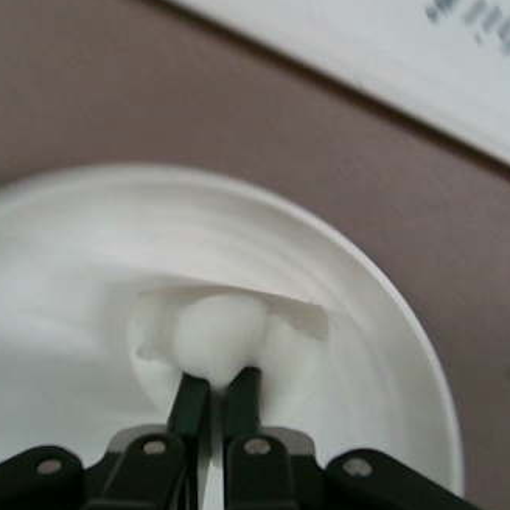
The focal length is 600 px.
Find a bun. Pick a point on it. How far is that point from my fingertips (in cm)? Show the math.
Where the fingertips would meet: at (220, 427), depth ≈ 16.4 cm
Bun: at (224, 335), depth ≈ 16.8 cm
Forward = object depth - fingertip depth = 16.8 - 16.4 = 0.4 cm
Right of the fingertips ≈ 0.1 cm
Down from the fingertips ≈ -2.4 cm
Total distance = √(forward² + right² + down²) = √(0.4² + 0.1² + (-2.4)²) = 2.4 cm
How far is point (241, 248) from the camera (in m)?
0.181
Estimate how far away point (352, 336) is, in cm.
19.1
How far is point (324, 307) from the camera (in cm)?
18.8
